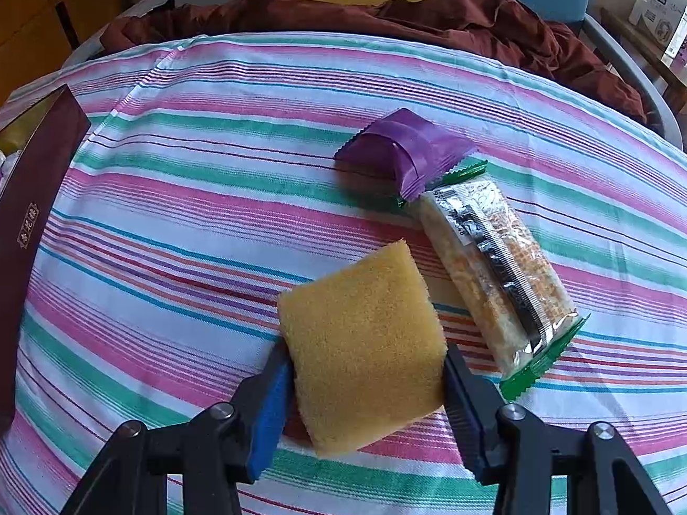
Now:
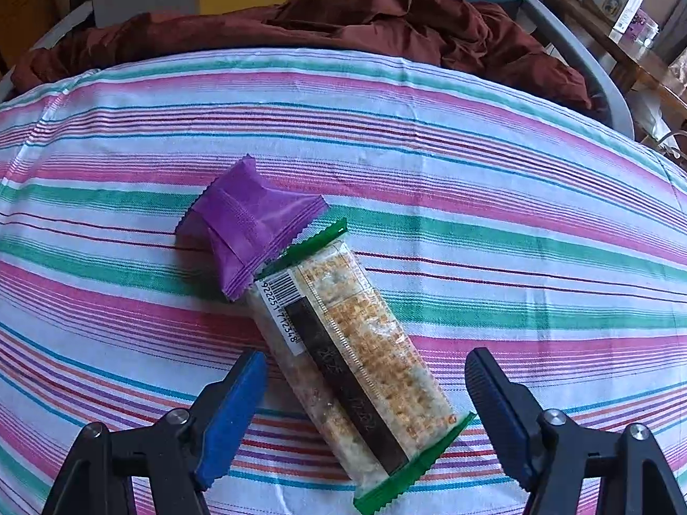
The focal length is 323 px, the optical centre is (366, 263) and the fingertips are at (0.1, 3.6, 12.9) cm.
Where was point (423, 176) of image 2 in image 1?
[530, 148]
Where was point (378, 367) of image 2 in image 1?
[524, 262]
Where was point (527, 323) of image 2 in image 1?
[611, 265]
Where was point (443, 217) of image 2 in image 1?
[548, 179]
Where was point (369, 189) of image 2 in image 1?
[493, 150]
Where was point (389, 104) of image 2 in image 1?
[498, 93]
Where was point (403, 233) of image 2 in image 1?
[521, 185]
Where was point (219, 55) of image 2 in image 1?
[343, 36]
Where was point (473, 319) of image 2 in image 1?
[575, 254]
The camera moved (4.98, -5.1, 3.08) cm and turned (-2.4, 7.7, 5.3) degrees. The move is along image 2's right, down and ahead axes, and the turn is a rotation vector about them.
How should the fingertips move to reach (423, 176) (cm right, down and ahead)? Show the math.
Same point in image 1: (530, 148)
Lens distortion: too large to triangulate
Estimated depth: about 18.1 cm
Right of the camera: about 3.3 cm
Down from the camera: about -5.0 cm
From the fingertips = (right, down, depth) - fingertips = (3.3, -5.0, 18.1) - (0.1, 3.6, 12.9) = (3.2, -8.6, 5.2) cm
If I closed now, would that point be between the fingertips? no
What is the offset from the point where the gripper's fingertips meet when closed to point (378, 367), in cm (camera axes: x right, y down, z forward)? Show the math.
Same point in image 1: (524, 262)
Lens distortion: noticeable, but triangulation still works here
Corrected for the turn = (524, 262) rotated by (2.4, -7.7, -5.3) degrees = (472, 237)
Shift in y = 237 - 367 = -130 px
Pixels from centre = 237 - 263 = -26 px
Depth = (focal length * move down - pixels from centre * move ahead) / shift = (323 * (-5.1) - (-26) * 3.08) / (-130) = (-1647.3 - (-80.08)) / (-130) = -1567.22 / (-130) = 12.1 cm
Right of the camera: about 0.5 cm
Down from the camera: about 4.1 cm
From the fingertips = (right, down, depth) - fingertips = (0.5, 4.1, 12.1) - (0.1, 3.6, 12.9) = (0.4, 0.5, -0.8) cm
If I closed now, would that point be between the fingertips? yes
